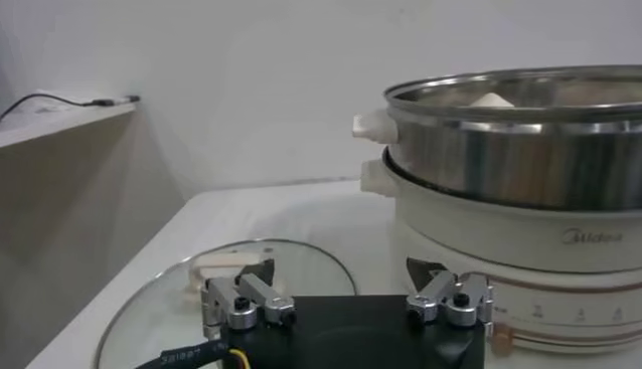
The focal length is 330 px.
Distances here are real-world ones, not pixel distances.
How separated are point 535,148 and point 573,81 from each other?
0.863ft

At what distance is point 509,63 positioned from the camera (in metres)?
0.622

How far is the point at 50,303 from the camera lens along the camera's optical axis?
2.943 feet

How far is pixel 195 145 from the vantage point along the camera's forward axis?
71.9 centimetres

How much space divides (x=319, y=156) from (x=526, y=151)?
0.512m

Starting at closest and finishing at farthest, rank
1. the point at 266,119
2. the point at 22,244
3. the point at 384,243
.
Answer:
the point at 384,243
the point at 266,119
the point at 22,244

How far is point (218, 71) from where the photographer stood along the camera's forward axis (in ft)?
2.174

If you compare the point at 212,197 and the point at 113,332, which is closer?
the point at 113,332

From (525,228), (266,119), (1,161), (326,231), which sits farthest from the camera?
(1,161)

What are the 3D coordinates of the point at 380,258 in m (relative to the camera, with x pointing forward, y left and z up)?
(0.448, -0.081, -0.101)

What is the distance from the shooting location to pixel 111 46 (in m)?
0.656

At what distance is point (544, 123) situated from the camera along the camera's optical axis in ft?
0.697

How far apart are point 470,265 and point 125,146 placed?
73.1 cm

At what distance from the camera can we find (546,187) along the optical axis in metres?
0.226

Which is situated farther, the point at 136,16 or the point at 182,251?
the point at 136,16

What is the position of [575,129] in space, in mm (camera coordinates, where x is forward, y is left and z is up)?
(207, -162, 35)

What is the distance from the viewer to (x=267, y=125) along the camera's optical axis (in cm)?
69.6

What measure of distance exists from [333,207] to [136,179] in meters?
0.471

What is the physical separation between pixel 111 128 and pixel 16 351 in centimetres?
78.5

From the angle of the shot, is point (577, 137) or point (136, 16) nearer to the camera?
point (577, 137)

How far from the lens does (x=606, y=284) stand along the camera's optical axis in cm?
24.4

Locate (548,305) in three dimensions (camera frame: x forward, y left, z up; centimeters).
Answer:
(25.9, -18.2, -9.6)

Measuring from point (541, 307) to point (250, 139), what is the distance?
589mm
